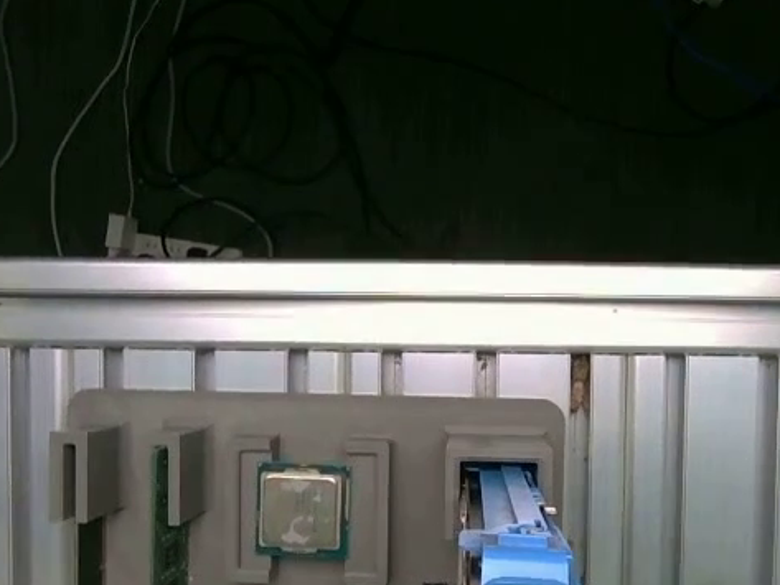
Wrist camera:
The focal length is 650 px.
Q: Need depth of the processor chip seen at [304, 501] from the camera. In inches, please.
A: Close to 10.1 in.
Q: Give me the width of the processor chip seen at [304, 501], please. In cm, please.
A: roughly 3.5 cm
